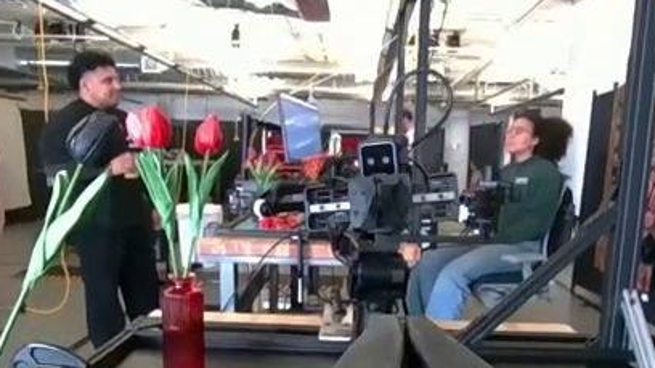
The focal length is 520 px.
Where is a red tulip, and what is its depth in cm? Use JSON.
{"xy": [150, 129], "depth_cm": 55.9}
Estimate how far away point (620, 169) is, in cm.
72.7
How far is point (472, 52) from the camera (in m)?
4.598
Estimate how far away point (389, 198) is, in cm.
57.9
